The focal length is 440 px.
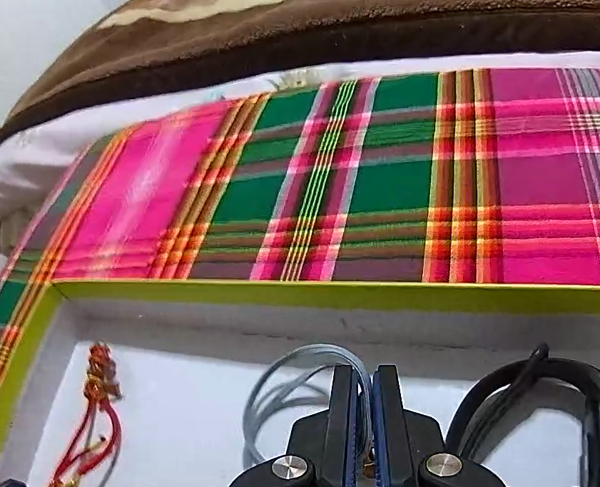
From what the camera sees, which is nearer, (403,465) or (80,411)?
(403,465)

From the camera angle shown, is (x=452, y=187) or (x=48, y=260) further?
(x=48, y=260)

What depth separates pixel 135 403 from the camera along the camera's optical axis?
0.172 m

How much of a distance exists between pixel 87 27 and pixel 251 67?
1.539m

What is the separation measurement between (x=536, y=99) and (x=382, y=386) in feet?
0.579

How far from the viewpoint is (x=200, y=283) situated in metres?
0.157

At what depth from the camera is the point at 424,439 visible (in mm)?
85

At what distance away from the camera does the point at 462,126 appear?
20.3 centimetres

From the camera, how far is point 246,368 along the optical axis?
0.532 ft

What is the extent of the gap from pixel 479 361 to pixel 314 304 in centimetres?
5.6

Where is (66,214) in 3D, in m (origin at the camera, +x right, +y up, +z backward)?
(-0.182, 0.024, -0.307)

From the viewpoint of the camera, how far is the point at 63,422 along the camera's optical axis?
0.183 meters

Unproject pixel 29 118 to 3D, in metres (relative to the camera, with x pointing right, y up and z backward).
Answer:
(-0.437, 0.202, -0.585)

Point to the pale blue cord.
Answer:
(285, 383)

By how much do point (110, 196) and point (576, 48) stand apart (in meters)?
0.373

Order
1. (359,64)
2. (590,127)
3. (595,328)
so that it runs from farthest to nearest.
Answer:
(359,64) → (590,127) → (595,328)

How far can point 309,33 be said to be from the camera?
38.0 cm

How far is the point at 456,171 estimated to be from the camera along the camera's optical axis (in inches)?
7.38
